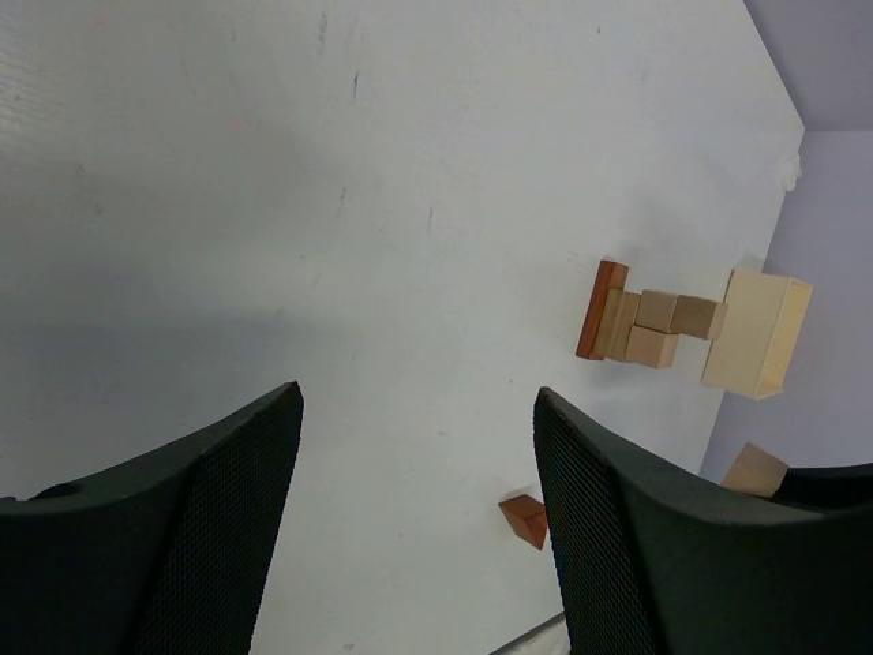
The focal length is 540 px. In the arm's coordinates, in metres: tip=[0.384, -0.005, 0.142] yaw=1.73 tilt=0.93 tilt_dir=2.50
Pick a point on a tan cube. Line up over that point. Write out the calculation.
Tan cube: pixel (649, 347)
Where the gripper would land: (219, 306)
Offset right in the picture ≈ 0.324 m
Offset up in the picture ≈ -0.078 m
Picture right, in the arm's axes = (cos(yaw), sin(yaw)) = (cos(1.73), sin(1.73)) = (-0.159, 0.987)
Picture up, in the arm's axes = (-sin(yaw), cos(yaw)) = (-0.987, -0.159)
Move = offset right × picture right + offset up × picture up = 0.324 × (-0.159, 0.987) + (-0.078) × (-0.987, -0.159) = (0.025, 0.332) m
Target = tip + move = (0.384, -0.005) + (0.025, 0.332) = (0.409, 0.327) m
Distance to move = √(0.025² + 0.332²) = 0.333 m
Lined up before the move (within 0.02 m)? 0.333 ≥ 0.02, so no
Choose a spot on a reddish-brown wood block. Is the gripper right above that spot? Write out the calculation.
Reddish-brown wood block: pixel (610, 273)
Where the gripper would land: (219, 306)
Offset right in the picture ≈ 0.338 m
Offset up in the picture ≈ -0.026 m, after correcting for the viewing angle (in raw pixels, the point is above the landing spot)
Picture right, in the arm's axes = (cos(yaw), sin(yaw)) = (cos(1.73), sin(1.73)) = (-0.159, 0.987)
Picture up, in the arm's axes = (-sin(yaw), cos(yaw)) = (-0.987, -0.159)
Move = offset right × picture right + offset up × picture up = 0.338 × (-0.159, 0.987) + (-0.026) × (-0.987, -0.159) = (-0.028, 0.338) m
Target = tip + move = (0.384, -0.005) + (-0.028, 0.338) = (0.356, 0.333) m
Distance to move = √((-0.028)² + 0.338²) = 0.339 m
Lined up (within 0.02 m)? 0.339 ≥ 0.02, so no
